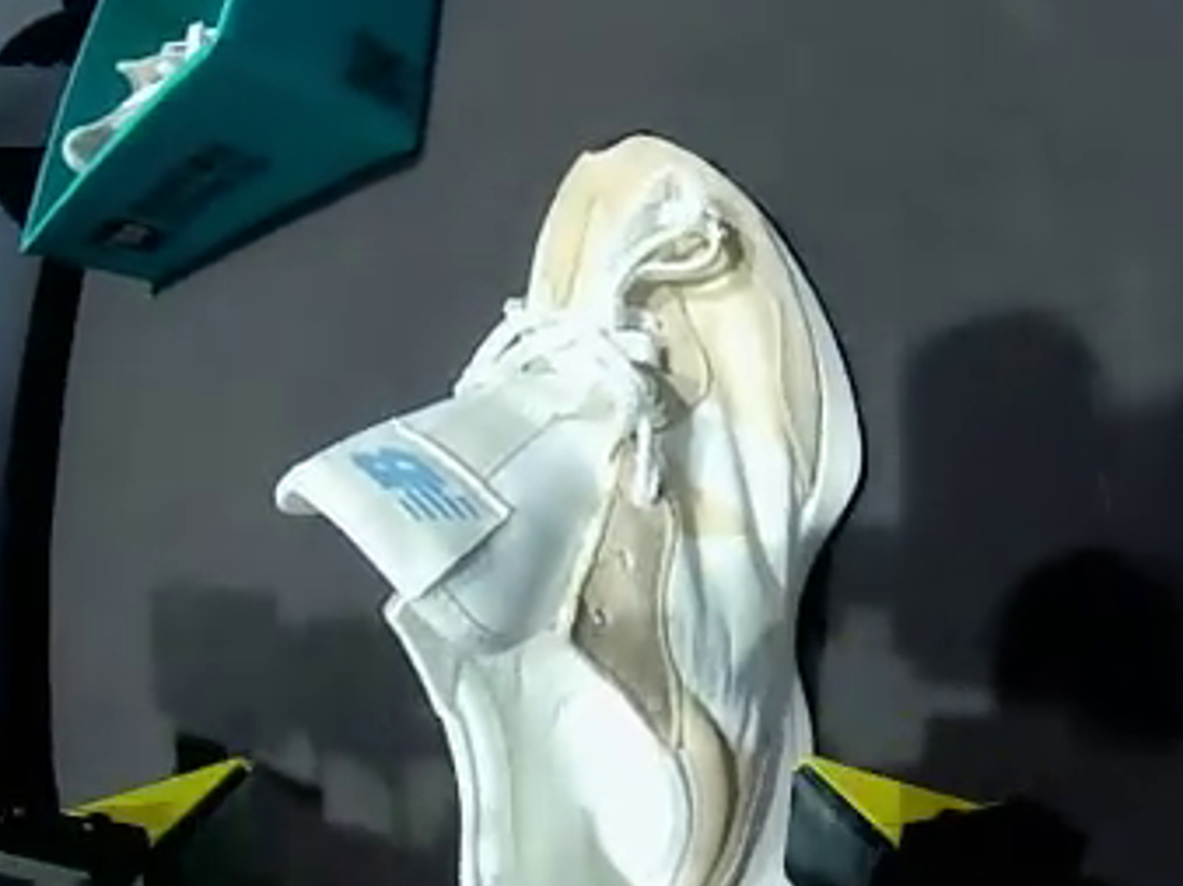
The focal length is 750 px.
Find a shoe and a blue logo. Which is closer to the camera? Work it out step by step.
Shoe: at (596, 527), depth ≈ 17.0 cm
Blue logo: at (425, 488), depth ≈ 14.9 cm
Comparison: 14.9 < 17.0
Closer to the camera: blue logo
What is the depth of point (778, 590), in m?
0.20
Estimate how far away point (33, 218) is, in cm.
50.0
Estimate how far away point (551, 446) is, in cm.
17.4
